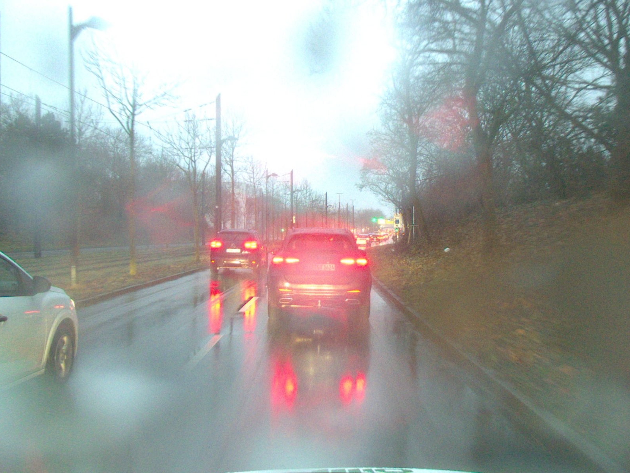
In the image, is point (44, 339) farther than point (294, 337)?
No

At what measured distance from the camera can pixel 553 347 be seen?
275 inches

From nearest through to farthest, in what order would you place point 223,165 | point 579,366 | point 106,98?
1. point 579,366
2. point 106,98
3. point 223,165

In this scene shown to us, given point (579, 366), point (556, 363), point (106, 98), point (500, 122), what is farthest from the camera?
point (106, 98)

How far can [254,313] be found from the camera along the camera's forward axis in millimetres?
10370

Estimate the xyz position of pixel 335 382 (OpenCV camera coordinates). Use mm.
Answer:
(333, 2248, 10257)

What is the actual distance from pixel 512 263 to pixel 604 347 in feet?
21.9

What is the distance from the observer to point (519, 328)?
8.35 m

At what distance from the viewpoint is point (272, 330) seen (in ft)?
33.8

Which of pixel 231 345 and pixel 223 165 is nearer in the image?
pixel 231 345

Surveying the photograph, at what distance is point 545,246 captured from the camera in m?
13.2

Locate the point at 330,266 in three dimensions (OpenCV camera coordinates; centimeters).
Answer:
(26, 47, 1051)

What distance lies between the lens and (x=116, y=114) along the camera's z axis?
1980 cm

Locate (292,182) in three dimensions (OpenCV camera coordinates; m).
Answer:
(-0.37, -0.84, 10.35)

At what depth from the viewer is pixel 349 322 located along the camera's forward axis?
1035 centimetres

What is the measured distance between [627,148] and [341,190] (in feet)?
21.1

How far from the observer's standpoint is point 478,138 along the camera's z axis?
15.9m

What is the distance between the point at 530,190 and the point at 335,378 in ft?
55.9

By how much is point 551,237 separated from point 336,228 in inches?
232

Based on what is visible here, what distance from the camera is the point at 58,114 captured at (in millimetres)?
39025

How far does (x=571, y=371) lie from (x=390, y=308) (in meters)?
4.74

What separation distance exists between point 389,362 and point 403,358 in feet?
0.77
